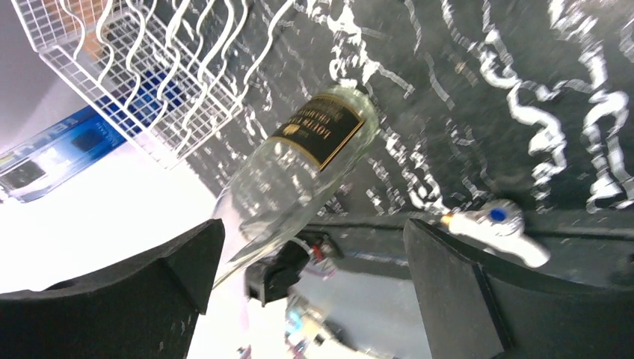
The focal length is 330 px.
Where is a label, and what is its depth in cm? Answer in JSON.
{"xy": [322, 126], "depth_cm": 29.1}
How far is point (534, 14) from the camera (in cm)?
21.1
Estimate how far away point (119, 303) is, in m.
0.071
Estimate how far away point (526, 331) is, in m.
0.063
